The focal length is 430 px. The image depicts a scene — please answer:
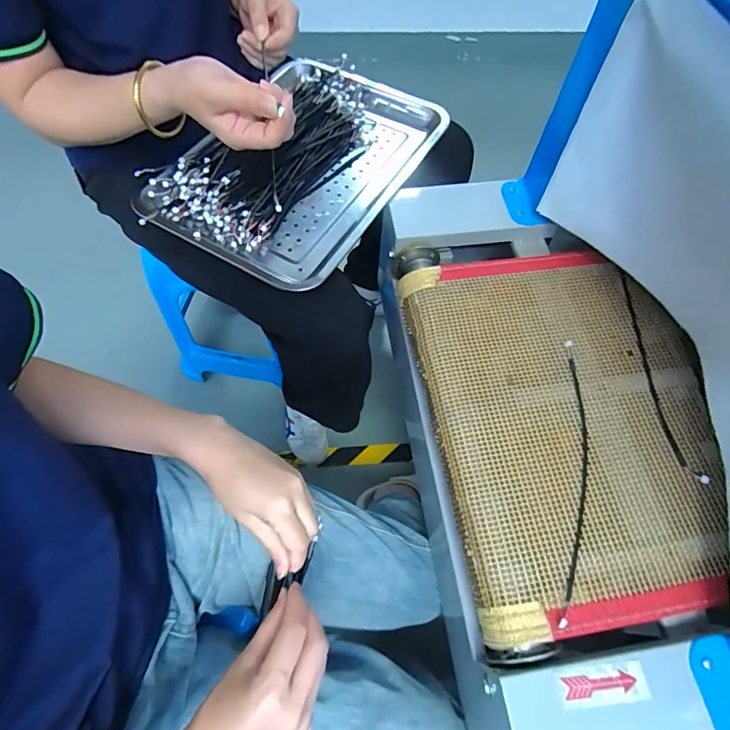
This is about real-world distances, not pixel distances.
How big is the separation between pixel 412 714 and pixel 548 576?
0.674 ft

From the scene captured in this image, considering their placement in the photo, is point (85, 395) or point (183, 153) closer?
point (85, 395)

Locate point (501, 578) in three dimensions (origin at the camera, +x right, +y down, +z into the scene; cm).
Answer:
(12.1, 18.9, 38.1)

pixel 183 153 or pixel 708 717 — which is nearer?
pixel 708 717

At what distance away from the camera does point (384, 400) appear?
3.573 feet

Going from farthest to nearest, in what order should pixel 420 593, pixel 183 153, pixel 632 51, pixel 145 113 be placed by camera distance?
pixel 183 153, pixel 420 593, pixel 145 113, pixel 632 51

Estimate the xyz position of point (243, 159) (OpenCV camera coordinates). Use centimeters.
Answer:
(-16.0, -27.0, 56.2)

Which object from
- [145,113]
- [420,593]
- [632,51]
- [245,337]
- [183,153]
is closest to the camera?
[632,51]

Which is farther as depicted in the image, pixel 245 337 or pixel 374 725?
pixel 245 337

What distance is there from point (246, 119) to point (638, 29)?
13.74 inches

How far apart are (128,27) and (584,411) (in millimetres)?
678

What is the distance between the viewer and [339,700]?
42.3cm

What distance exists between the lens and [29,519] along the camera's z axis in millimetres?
288

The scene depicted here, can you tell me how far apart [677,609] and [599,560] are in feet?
0.23

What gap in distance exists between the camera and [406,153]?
2.061ft

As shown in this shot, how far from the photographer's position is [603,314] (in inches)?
19.79

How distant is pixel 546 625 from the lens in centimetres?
35.8

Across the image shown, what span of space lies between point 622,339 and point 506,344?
0.13 metres

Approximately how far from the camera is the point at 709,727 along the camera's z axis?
0.33 m

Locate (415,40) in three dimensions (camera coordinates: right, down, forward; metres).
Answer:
(0.200, -1.289, 1.703)

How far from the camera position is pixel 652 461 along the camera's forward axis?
16.95 inches

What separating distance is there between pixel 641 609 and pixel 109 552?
0.44 m

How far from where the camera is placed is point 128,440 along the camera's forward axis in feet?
1.15
